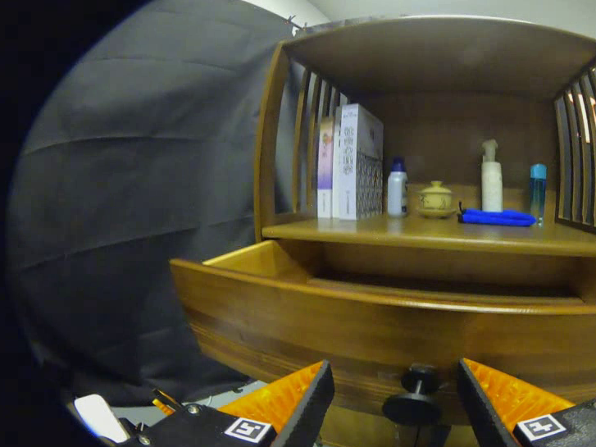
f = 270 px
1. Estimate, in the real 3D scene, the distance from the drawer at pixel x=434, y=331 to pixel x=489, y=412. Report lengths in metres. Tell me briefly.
Best guess: 0.082 m.
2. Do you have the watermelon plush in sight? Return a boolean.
False
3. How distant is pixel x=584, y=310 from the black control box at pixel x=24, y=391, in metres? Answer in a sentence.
I can't find the black control box in this picture.
